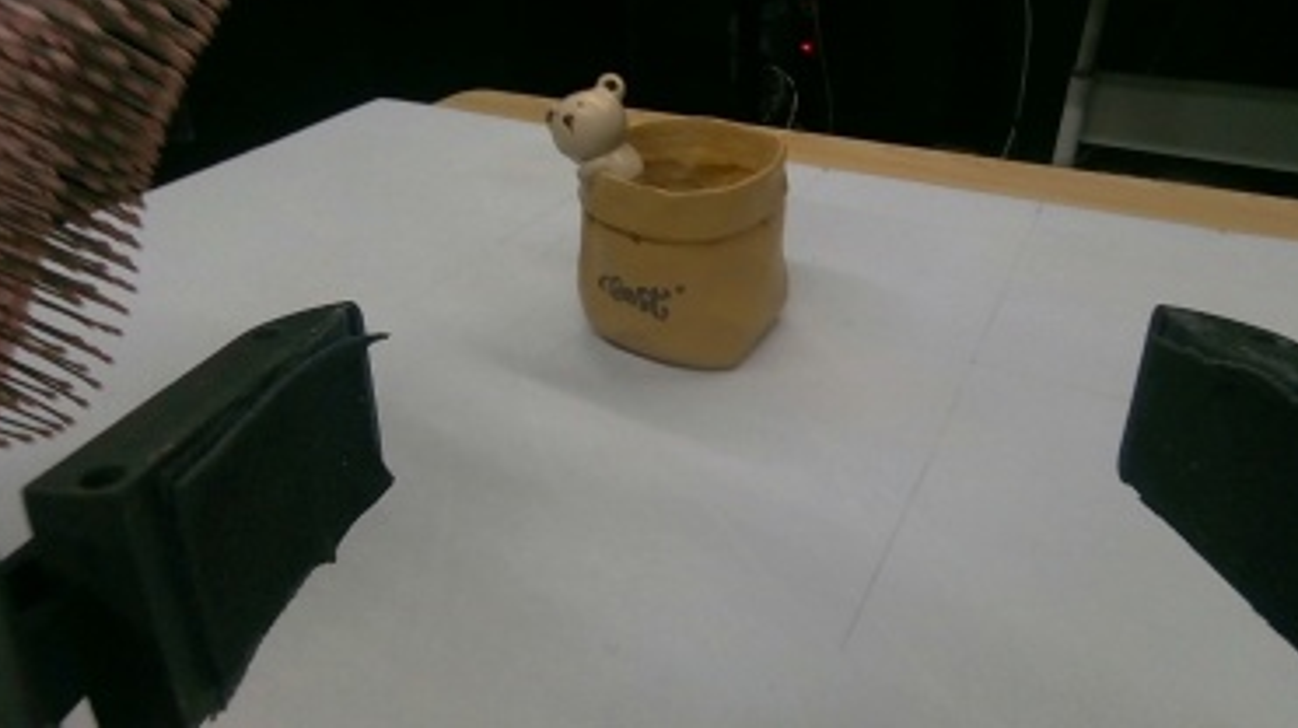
the tan pot z-depth ... 26.4 centimeters.
object width the tan pot ... 7.5 centimeters.
